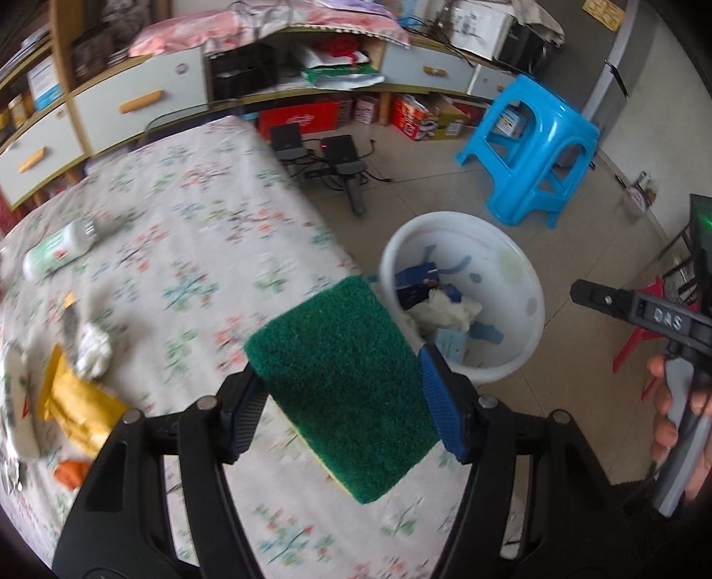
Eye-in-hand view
Query: Depth estimate for the surface at <557, 280>, please.
Result: About 70.8 centimeters
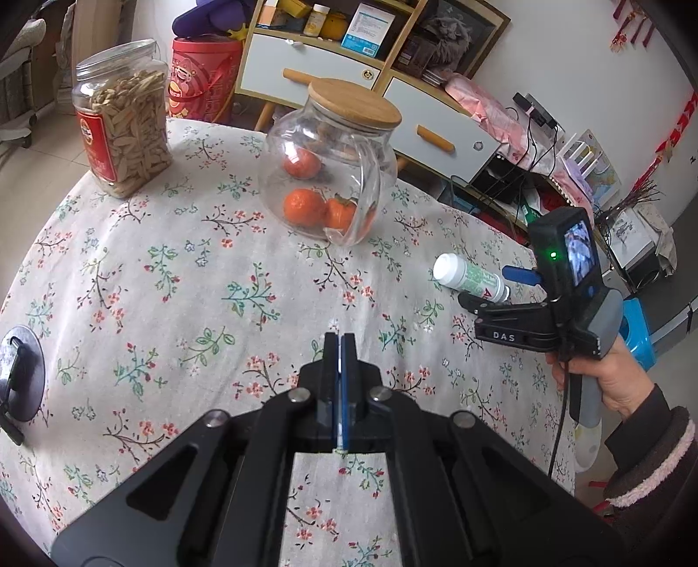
Query: Depth estimate for the surface at <395, 123>, please.
Result: About 18.7 centimeters
